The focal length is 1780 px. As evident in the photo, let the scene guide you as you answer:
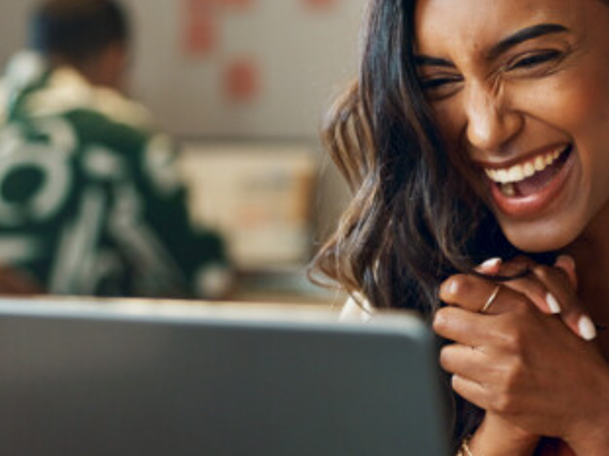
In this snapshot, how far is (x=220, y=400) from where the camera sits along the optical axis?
667 millimetres

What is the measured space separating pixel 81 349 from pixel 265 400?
0.26 ft

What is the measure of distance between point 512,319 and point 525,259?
101mm

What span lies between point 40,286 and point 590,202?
1891mm

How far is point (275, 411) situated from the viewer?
659 mm

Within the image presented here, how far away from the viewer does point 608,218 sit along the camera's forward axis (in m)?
1.32

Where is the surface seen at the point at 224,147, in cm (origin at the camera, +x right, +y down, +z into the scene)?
(-17, -17, 387)

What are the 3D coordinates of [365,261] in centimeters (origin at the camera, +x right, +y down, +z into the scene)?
(5, 2, 132)

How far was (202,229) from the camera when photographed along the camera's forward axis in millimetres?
3245

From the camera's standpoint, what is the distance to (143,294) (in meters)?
3.24

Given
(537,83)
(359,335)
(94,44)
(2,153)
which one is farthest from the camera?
(94,44)

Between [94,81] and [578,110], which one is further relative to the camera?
[94,81]

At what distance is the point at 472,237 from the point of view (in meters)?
1.30

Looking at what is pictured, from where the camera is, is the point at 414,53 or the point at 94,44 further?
the point at 94,44

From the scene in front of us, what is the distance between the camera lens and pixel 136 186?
10.2 feet

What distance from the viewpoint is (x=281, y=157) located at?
3.71 m

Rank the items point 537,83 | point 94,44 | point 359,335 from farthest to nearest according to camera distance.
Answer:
point 94,44 → point 537,83 → point 359,335

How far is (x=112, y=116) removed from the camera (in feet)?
10.4

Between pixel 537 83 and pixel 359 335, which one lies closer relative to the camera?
pixel 359 335

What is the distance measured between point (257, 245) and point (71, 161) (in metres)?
0.65

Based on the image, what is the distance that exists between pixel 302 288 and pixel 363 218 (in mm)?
2118

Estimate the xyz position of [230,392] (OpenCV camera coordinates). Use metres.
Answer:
(-0.03, 0.06, 0.66)

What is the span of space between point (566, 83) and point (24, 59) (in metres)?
2.24
